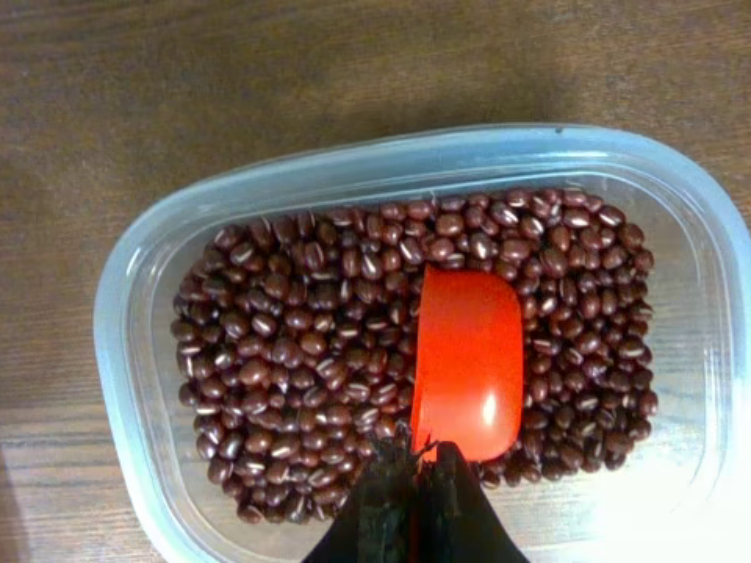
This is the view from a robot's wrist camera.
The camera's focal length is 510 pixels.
In the eye-in-hand camera, the up/down gap between the gripper's aim and the orange scoop is 0.3 cm up.
Lining my fingers up with the orange scoop takes a sideways move of 1.1 cm to the right.
In the end effector's own frame, reaching the container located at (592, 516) takes a move of 6.7 cm to the right, 10.0 cm down and 7.4 cm forward.
The approach depth from the fingertips to the orange scoop is about 3.8 cm.
